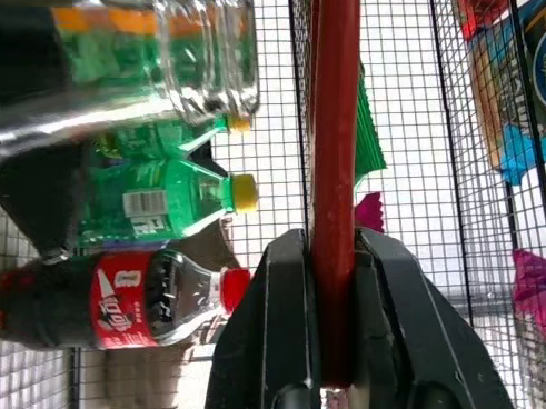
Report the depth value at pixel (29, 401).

296 millimetres.

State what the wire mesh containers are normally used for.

Holding and storing items

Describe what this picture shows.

A black gripper is around a long red object above wire mesh baskets, with several drink bottles lying on the left and colourful packages on the right.

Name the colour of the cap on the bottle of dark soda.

Red

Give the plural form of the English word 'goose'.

Geese

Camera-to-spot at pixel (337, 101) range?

74 millimetres.

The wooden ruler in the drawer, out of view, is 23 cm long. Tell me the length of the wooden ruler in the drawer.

23 cm

